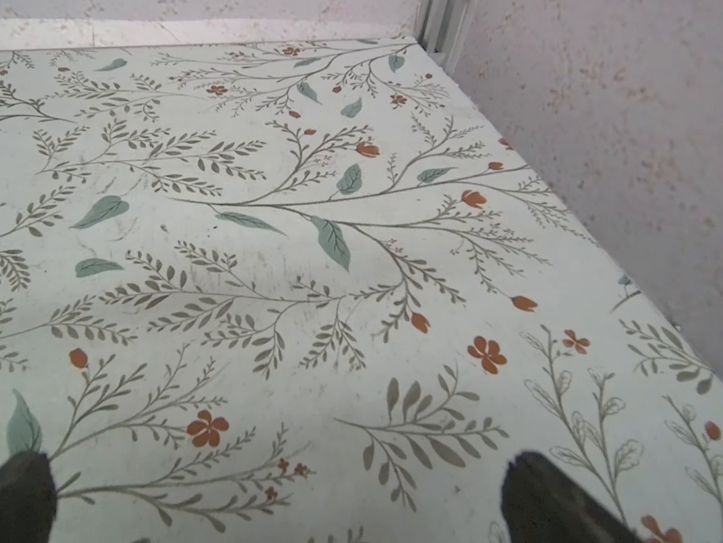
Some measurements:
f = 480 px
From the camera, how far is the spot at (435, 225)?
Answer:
11.3 inches or so.
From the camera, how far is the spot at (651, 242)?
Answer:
12.9 inches or so.
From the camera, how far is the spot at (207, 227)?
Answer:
9.9 inches or so.
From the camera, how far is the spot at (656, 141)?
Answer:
12.5 inches or so.
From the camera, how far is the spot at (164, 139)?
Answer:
11.6 inches or so.
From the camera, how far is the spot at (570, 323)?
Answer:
10.2 inches or so.
